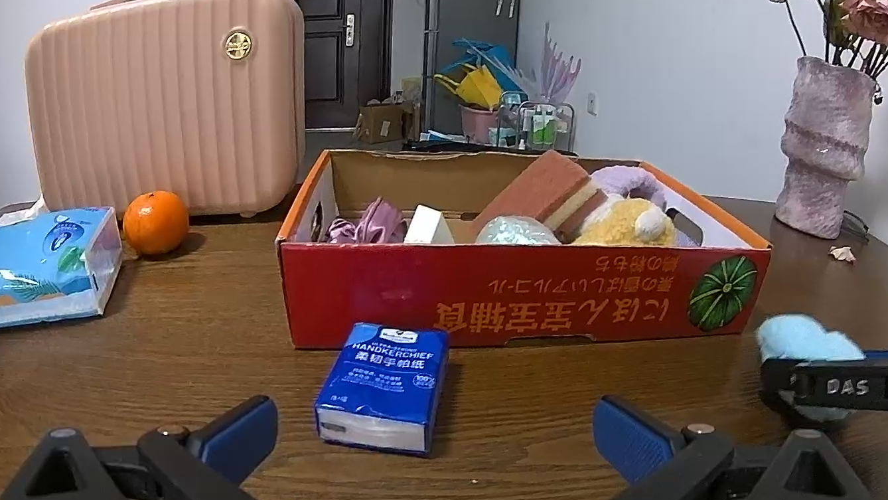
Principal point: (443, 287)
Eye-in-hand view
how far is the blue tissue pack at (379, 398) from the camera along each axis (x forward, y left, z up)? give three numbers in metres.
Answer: [0.220, 0.026, -0.054]
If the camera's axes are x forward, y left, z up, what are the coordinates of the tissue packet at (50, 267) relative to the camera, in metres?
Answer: [0.274, 0.274, 0.008]
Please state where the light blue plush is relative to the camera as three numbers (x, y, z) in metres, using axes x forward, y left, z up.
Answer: [0.242, -0.214, -0.035]
